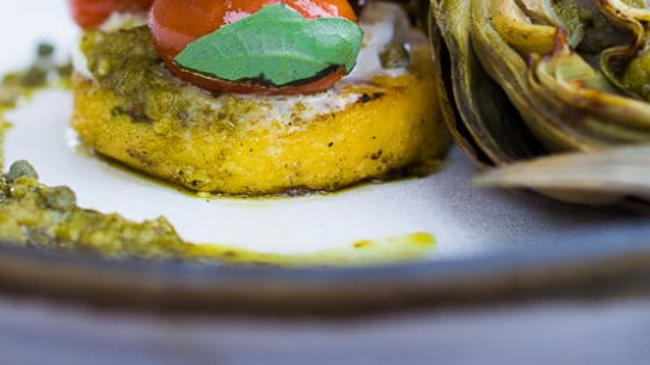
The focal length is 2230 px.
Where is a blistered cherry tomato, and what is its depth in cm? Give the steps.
Pixel: (232, 6)
Endpoints: (148, 24), (351, 9)
Apparent span = √((351 − 148)² + (24 − 9)²) = 204 px
True span ≈ 3.3 cm
Depth = focal length × true span / apparent span = 2230 × 3.3 / 204 = 36.1 cm
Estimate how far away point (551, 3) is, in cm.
33.8
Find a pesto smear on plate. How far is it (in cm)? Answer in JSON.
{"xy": [30, 204], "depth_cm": 34.0}
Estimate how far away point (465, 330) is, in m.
0.272
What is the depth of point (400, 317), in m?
0.269
